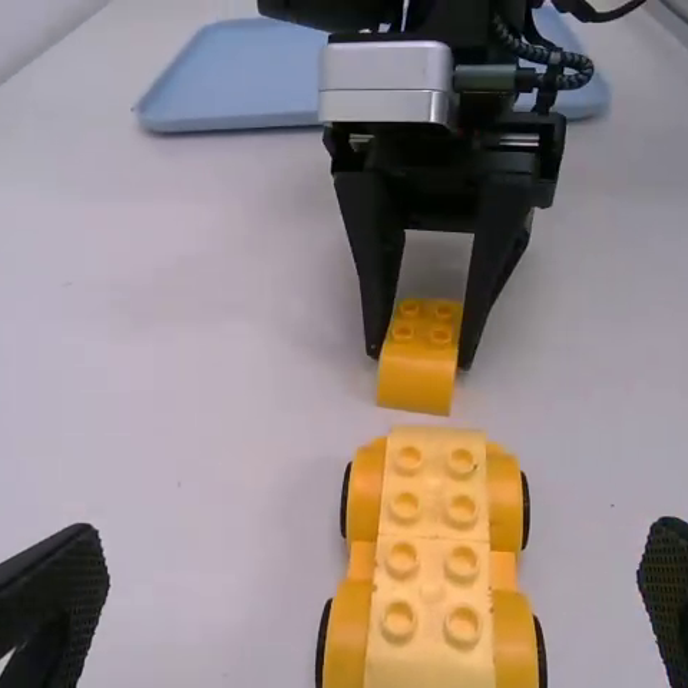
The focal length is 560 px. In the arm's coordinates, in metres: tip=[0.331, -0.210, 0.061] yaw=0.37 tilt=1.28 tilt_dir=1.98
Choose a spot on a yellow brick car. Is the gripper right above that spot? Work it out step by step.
Yellow brick car: at (427, 609)
Spot straight below the gripper: (401, 668)
Offset right in the picture ≈ 0.007 m
Offset up in the picture ≈ 0.013 m
Picture right, in the arm's axes = (cos(yaw), sin(yaw)) = (cos(0.37), sin(0.37)) = (0.932, 0.362)
Picture up, in the arm's axes = (-sin(yaw), cos(yaw)) = (-0.362, 0.932)
Move = offset right · picture right + offset up · picture up = 0.007 · (0.932, 0.362) + 0.013 · (-0.362, 0.932) = (0.002, 0.015) m
Goal = tip + move = (0.331, -0.210) + (0.002, 0.015) = (0.333, -0.195) m
Distance to move = √(0.002² + 0.015²) = 0.015 m
Lined up (within 0.02 m)? 0.015 < 0.02, so yes
